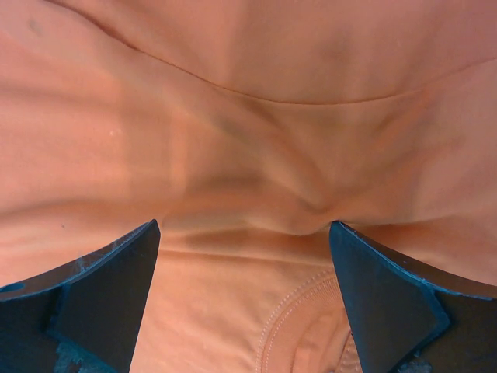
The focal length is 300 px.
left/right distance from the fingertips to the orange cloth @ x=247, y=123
Right: 0.2 cm.
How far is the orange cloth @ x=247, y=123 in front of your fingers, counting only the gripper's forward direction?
4.2 cm.
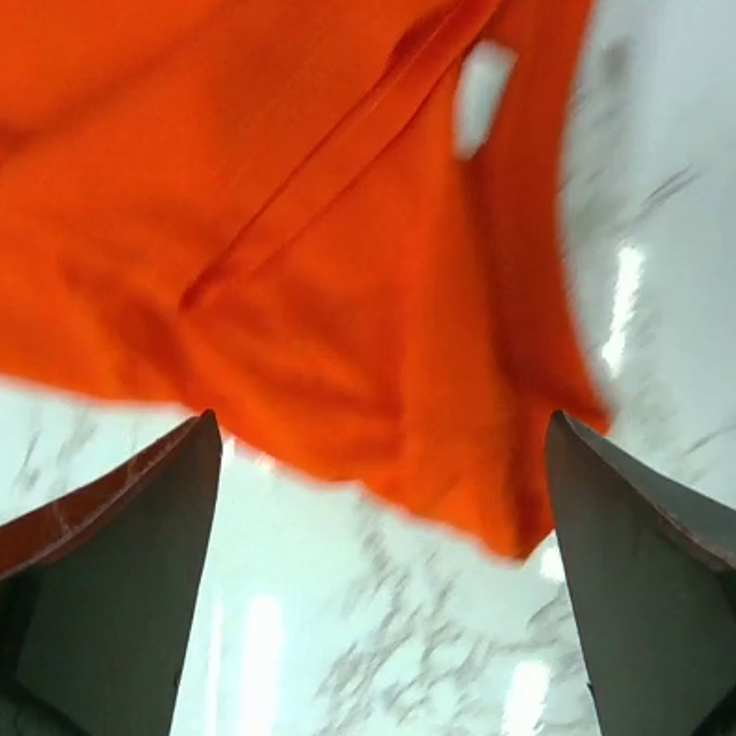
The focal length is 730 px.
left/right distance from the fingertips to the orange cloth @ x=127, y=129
Left: 8.4 cm.
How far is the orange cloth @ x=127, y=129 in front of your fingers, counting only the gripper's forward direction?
12.6 cm.
